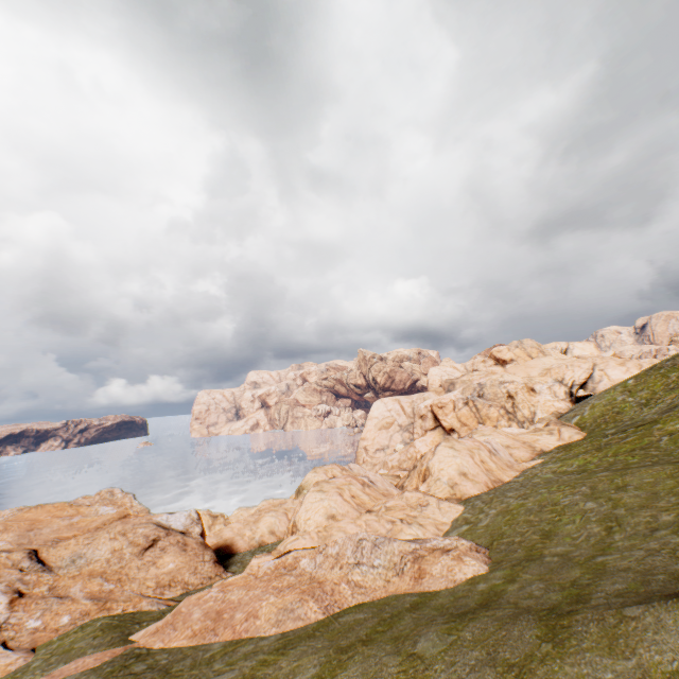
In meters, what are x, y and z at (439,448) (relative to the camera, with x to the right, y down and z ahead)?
(11.84, 12.84, 40.09)

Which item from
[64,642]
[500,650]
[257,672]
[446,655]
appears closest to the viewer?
[500,650]

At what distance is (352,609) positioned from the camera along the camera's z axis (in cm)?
1565

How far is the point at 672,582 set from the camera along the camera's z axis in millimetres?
9844

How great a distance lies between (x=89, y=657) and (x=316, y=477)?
43.5 meters

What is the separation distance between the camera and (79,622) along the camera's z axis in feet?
68.5

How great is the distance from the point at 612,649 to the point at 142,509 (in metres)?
64.6

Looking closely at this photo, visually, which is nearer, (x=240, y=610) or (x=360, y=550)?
(x=240, y=610)

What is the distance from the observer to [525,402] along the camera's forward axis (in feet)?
247

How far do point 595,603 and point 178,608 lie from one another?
18.7 m

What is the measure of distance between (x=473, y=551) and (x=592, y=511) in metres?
7.61

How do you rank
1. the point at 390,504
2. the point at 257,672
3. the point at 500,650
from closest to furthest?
the point at 500,650
the point at 257,672
the point at 390,504

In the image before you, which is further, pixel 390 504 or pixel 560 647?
pixel 390 504

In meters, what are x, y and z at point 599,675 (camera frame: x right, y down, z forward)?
(5.49, 7.08, 7.16)

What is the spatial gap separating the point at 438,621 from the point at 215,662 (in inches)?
355

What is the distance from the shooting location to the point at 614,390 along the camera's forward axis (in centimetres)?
6303

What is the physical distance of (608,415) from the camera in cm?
5697

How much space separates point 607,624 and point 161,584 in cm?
3010

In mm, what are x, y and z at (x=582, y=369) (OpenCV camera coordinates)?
(54237, 6735, 75625)

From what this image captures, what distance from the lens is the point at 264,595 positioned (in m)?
17.3

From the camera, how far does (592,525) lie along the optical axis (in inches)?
725

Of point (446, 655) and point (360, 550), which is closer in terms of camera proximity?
point (446, 655)

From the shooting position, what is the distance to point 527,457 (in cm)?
4788
